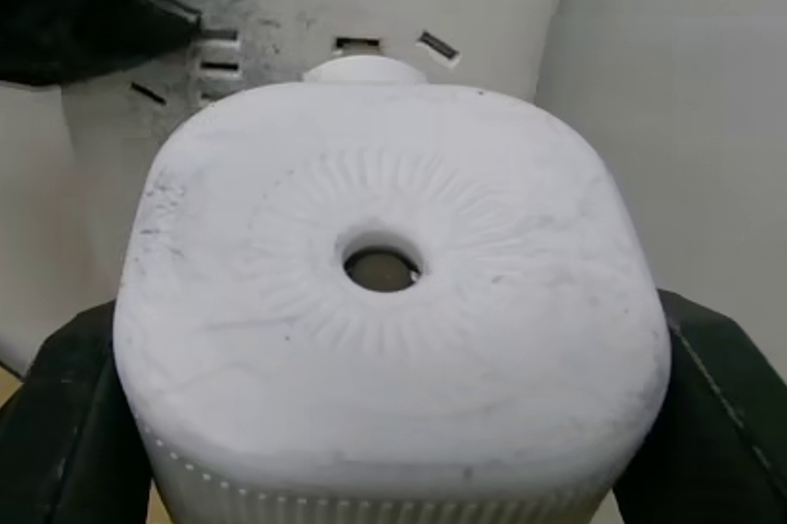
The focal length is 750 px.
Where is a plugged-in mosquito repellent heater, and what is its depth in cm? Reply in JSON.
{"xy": [393, 335], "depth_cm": 7.0}
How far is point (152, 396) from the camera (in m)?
0.07
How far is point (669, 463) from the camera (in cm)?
7.4
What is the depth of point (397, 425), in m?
0.06
